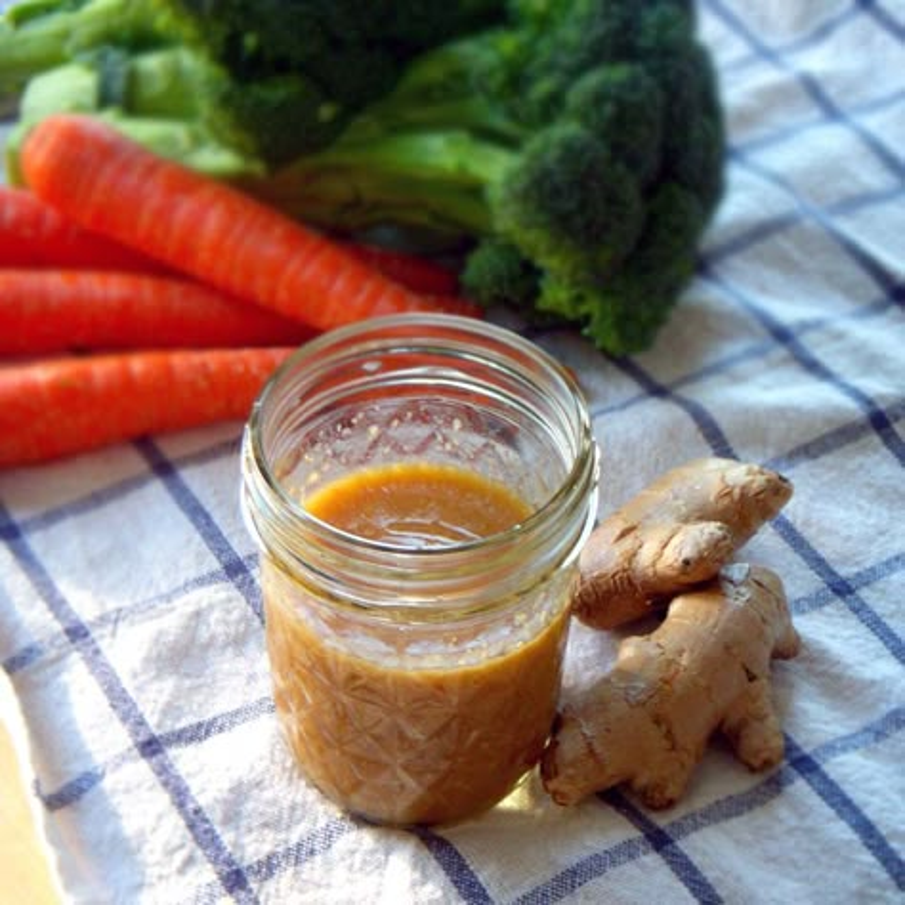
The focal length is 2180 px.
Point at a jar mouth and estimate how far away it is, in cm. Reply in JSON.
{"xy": [399, 344], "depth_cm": 47.7}
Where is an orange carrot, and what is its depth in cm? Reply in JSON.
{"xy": [201, 226], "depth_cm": 60.2}
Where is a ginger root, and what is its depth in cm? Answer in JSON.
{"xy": [678, 695], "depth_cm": 46.3}
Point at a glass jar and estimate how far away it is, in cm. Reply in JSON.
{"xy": [407, 613], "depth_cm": 42.5}
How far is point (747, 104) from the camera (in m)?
0.672
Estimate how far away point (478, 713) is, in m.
0.444
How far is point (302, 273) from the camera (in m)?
0.600
